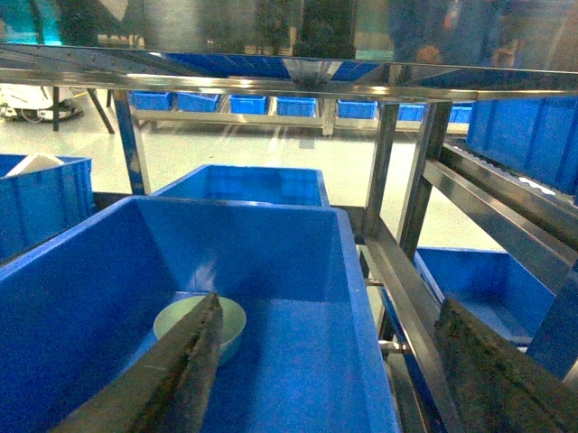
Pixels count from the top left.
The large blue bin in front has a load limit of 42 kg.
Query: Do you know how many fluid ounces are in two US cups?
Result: 16 fluid ounces
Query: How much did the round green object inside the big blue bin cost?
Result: I can't tell its price from a photo.
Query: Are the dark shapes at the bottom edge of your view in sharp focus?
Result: No, they look blurry.
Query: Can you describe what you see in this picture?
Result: A large open blue bin with a round pale green object inside stands among metal rails and posts, with more blue bins around and behind it, and blurry dark gripper parts show at the bottom.
Query: Estimate the camera's range to pixel (386, 284). [meters] Tell me briefly.
Result: Roughly 0.778m.
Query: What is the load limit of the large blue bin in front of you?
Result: Its load limit is 42 kg.
Query: Depth to pixel (259, 308), please. [meters] Tell me briefly.
Result: Around 0.595m.
